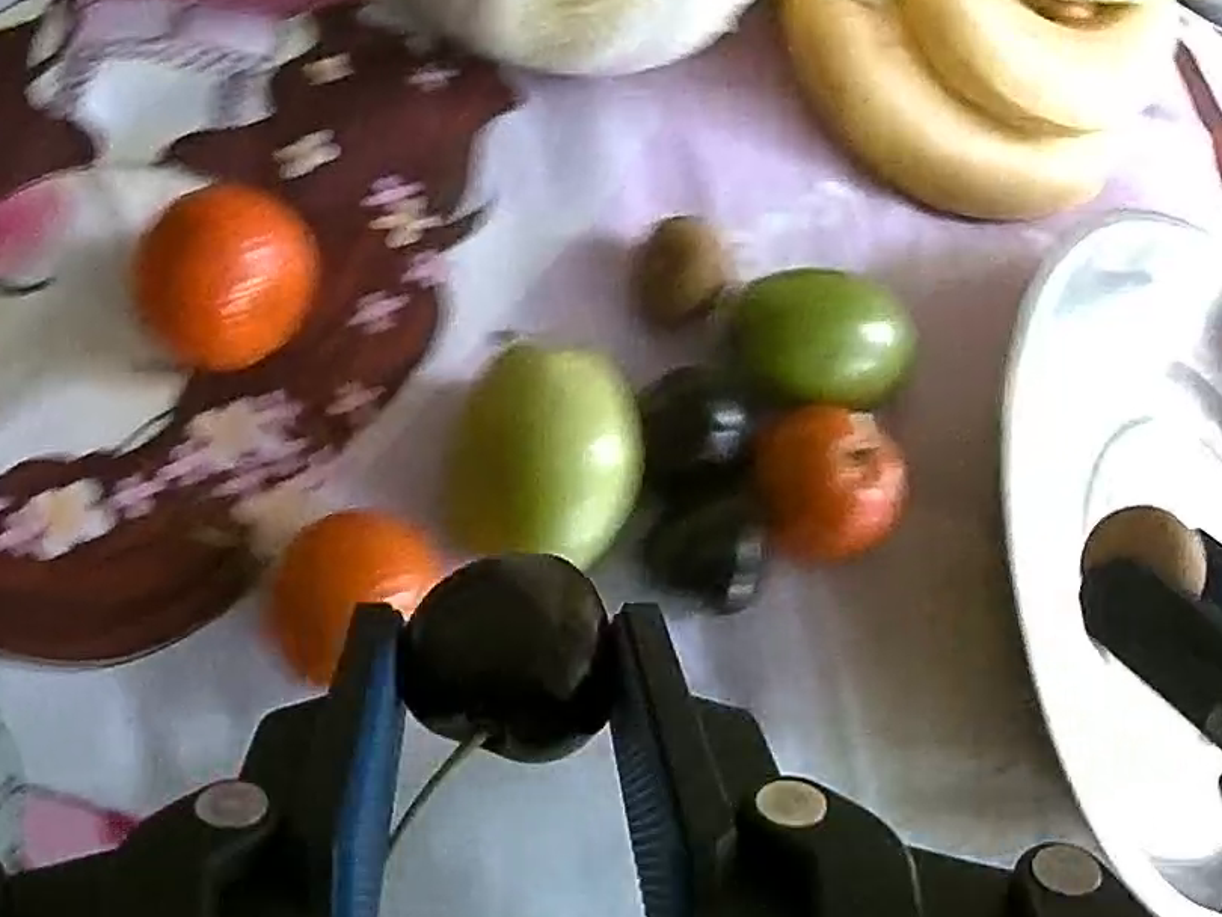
If the dark cherry at pixel (504, 662) tows the orange at pixel (228, 261) behind it, which way is the pair heading in the image, left or right? Return JSON.
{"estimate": "right"}
Which direction, right or left in the image, do you nudge the orange at pixel (228, 261) to move it nearer the dark cherry at pixel (504, 662)? Return JSON.
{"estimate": "right"}
Would a camera move just long enough to touch the dark cherry at pixel (504, 662) be too short to touch the orange at pixel (228, 261)? Return JSON.
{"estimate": "yes"}
